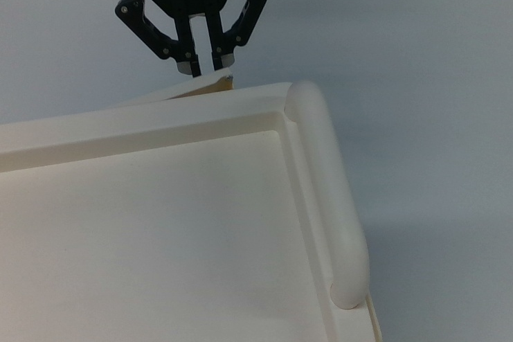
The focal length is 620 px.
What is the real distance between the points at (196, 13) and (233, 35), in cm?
3.5
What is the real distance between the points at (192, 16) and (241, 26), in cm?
4.2
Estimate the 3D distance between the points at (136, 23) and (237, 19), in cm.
8.7
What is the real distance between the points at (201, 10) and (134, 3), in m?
0.056
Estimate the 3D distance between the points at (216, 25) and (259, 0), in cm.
4.1
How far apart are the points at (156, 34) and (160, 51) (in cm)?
1.5
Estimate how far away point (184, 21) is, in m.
0.504
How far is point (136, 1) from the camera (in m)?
0.507
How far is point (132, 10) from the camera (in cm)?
50.2
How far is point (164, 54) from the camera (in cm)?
51.7
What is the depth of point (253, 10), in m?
0.509
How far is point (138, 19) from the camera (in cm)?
50.5
